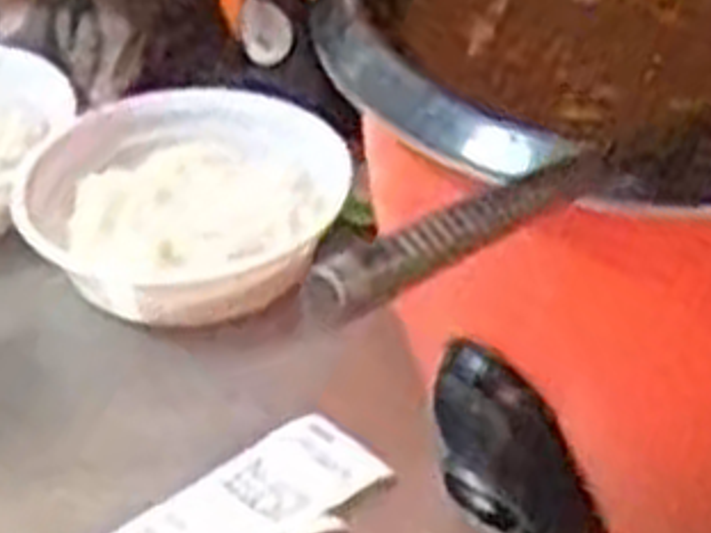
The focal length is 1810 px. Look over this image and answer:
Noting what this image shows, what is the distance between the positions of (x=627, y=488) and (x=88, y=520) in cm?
27.8

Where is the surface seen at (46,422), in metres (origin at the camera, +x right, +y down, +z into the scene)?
(-0.146, 0.074, 0.873)

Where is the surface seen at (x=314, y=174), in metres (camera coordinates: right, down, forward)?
(-0.021, -0.047, 0.925)

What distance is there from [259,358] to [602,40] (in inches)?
9.57

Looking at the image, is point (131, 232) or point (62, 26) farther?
point (62, 26)

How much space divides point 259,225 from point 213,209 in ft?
0.10

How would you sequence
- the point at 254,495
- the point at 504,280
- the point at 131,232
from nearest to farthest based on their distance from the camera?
1. the point at 504,280
2. the point at 254,495
3. the point at 131,232

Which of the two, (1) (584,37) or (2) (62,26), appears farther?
(2) (62,26)

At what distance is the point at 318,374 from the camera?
0.83m

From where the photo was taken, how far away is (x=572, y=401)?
670mm

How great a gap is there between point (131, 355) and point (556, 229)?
318mm

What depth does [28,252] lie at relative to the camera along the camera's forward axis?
35.58 inches

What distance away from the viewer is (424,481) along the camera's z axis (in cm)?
79.4

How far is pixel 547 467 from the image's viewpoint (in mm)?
699

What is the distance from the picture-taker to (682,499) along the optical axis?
2.210 ft

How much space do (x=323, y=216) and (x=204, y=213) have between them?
6.0cm

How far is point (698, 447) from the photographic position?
2.129 ft

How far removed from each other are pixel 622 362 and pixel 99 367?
0.32 meters

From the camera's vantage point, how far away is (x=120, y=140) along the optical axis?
3.148 feet

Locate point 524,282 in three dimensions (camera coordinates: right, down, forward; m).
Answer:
(0.061, 0.006, 0.648)

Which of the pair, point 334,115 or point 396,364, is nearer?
point 396,364

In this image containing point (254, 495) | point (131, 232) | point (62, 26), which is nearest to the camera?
point (254, 495)

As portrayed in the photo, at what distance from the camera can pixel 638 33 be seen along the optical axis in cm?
71.3
